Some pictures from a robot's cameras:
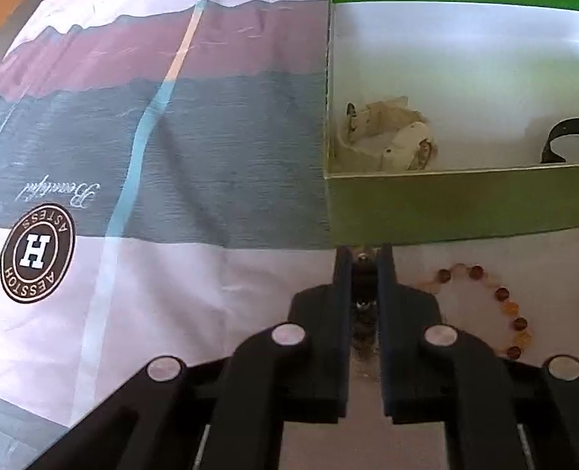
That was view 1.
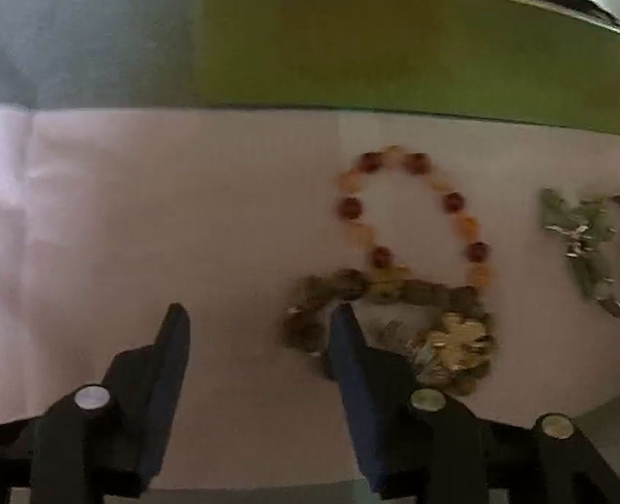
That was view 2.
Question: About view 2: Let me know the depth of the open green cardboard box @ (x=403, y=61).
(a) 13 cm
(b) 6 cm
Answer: a

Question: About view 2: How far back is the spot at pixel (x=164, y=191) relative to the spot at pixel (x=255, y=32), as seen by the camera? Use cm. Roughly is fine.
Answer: 3 cm

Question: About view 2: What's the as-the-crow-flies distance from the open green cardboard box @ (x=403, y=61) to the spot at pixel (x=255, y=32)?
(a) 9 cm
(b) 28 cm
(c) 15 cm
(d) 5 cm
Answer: d

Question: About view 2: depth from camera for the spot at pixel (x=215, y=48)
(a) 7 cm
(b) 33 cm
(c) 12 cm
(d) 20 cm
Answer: c

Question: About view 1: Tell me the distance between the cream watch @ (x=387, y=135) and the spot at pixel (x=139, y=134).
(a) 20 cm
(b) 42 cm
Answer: a

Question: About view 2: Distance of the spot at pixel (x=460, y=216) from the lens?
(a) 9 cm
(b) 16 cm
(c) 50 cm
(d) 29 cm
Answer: b

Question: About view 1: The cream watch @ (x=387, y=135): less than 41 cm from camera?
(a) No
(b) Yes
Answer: b

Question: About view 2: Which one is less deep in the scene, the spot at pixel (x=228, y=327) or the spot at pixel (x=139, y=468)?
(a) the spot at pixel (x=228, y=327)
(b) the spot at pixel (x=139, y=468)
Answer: b

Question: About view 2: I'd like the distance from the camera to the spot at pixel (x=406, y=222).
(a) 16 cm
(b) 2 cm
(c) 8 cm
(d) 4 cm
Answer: a

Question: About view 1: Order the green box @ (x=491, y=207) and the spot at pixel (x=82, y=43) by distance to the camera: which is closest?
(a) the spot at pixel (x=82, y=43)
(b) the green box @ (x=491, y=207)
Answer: b

